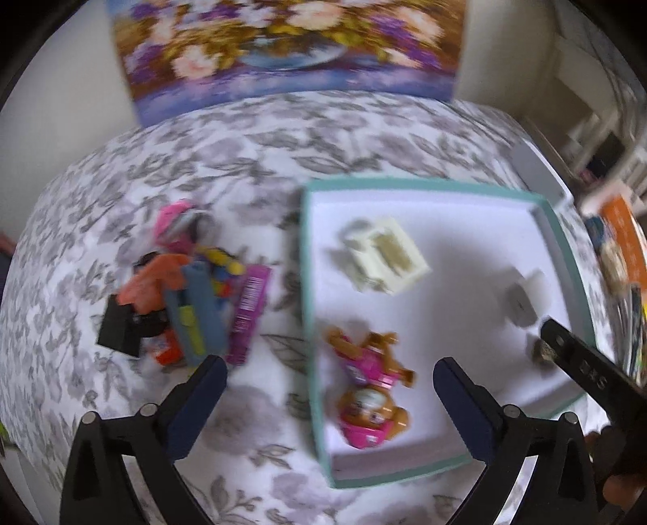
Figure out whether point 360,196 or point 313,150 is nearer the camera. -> point 360,196
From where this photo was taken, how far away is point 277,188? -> 22.9 centimeters
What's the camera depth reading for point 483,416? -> 6.3 centimeters
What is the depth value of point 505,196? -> 21.2 centimeters
